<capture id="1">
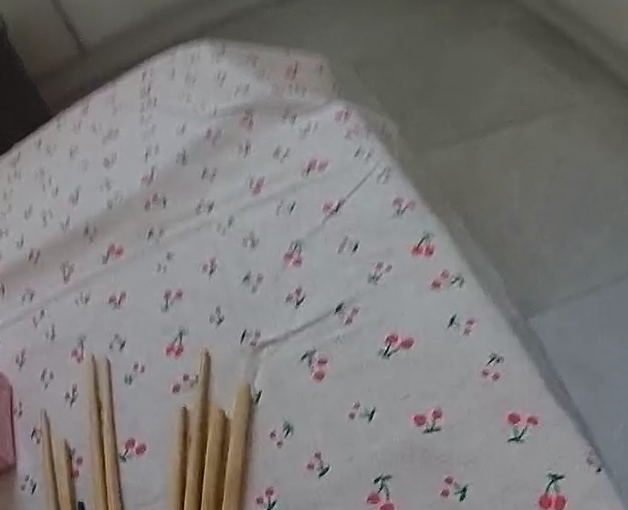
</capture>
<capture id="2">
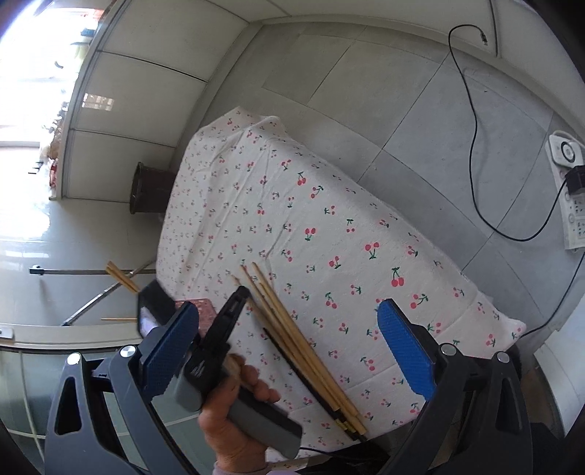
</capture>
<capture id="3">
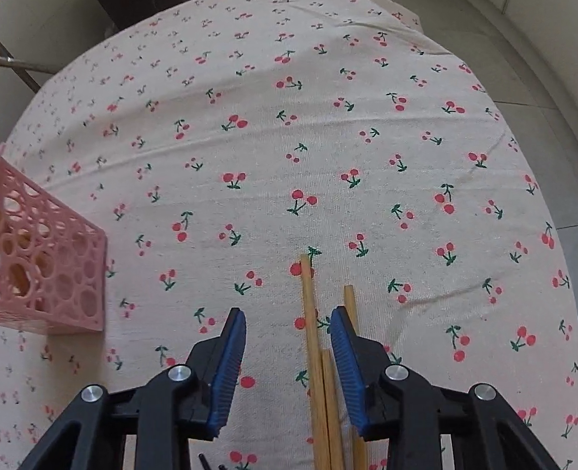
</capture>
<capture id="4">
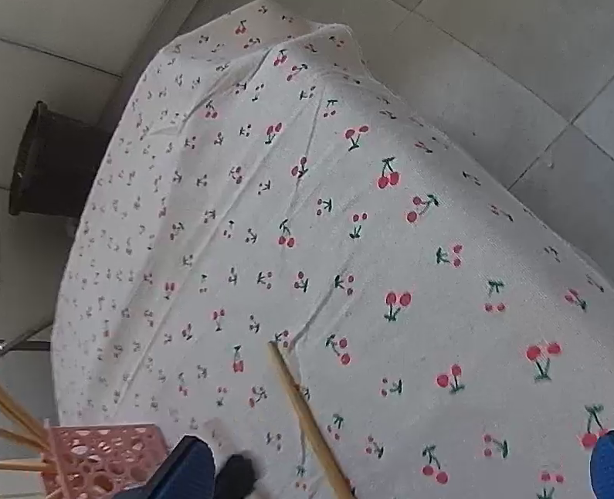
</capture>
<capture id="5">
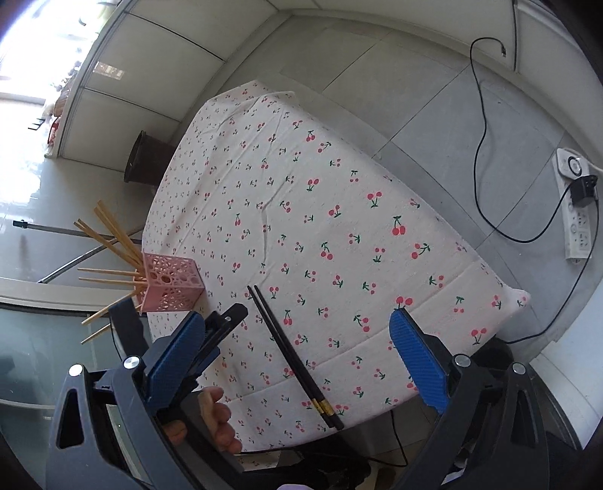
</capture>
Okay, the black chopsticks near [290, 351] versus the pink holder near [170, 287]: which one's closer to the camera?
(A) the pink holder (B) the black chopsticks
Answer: B
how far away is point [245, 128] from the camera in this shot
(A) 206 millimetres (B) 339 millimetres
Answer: B
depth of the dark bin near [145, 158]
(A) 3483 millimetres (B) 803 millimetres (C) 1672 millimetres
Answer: B
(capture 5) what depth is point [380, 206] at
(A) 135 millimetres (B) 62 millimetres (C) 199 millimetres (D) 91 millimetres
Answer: C
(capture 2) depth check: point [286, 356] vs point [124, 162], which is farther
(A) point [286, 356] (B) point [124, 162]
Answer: B
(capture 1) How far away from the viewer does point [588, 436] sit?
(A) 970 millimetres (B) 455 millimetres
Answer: B
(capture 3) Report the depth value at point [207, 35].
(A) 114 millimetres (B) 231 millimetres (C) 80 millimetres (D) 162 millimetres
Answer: B
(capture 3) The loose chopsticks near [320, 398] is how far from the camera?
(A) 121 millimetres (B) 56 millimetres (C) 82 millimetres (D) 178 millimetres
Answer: A
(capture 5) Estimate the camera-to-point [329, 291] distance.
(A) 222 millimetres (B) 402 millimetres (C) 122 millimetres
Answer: A
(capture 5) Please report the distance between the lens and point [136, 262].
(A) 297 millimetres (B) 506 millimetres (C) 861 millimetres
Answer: A
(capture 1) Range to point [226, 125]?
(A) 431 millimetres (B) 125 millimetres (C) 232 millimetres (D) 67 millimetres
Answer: A
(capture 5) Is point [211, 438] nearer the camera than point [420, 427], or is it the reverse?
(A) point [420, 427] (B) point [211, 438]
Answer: B
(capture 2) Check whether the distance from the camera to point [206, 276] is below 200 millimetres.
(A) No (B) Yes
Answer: A
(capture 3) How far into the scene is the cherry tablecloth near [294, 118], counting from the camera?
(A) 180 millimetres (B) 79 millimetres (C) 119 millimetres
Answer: A
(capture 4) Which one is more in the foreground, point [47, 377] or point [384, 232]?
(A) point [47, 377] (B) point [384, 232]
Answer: B
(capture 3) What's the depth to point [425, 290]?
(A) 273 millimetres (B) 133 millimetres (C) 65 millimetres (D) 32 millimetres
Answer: B
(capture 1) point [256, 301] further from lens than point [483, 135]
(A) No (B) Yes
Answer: A
